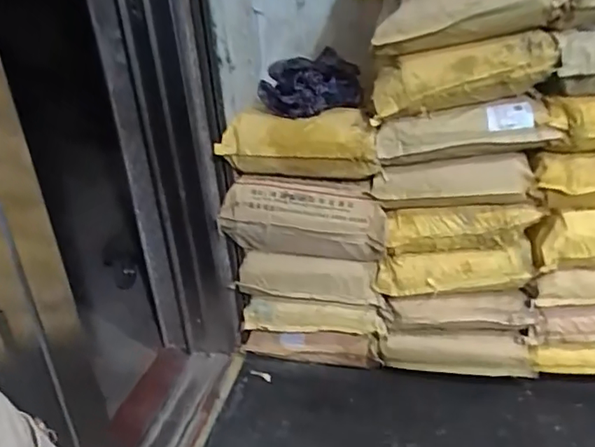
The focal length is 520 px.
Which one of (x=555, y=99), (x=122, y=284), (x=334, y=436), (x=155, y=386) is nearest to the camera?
(x=555, y=99)

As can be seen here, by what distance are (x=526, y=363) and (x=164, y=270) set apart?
3.494ft

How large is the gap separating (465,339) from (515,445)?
0.939ft

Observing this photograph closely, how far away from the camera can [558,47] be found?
3.662 feet

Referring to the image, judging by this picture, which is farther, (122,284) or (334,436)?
(122,284)

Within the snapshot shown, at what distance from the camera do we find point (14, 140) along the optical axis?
0.800 m

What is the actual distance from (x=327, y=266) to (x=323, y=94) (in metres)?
0.468

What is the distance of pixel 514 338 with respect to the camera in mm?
1408

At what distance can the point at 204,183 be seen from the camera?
57.10 inches

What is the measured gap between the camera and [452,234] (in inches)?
52.32

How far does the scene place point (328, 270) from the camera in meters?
1.451

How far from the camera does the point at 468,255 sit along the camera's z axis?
54.00 inches

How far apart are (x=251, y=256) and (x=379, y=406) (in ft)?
1.776

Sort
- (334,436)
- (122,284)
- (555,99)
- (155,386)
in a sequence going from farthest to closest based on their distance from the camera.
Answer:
(122,284) → (155,386) → (334,436) → (555,99)

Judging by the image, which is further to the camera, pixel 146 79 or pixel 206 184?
pixel 206 184

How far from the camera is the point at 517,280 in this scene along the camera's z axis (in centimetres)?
134.1

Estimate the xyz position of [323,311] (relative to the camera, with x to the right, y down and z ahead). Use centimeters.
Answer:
(7.6, 25.3, 149.1)

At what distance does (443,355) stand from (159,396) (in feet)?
2.640

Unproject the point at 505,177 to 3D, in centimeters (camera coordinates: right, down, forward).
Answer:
(51.4, -11.4, 128.3)

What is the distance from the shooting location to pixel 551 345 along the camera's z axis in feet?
4.565

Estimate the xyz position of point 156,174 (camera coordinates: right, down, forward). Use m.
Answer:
(-0.385, -0.133, 1.415)

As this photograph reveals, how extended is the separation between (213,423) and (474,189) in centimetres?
94.0

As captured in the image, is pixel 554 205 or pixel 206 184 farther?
pixel 206 184
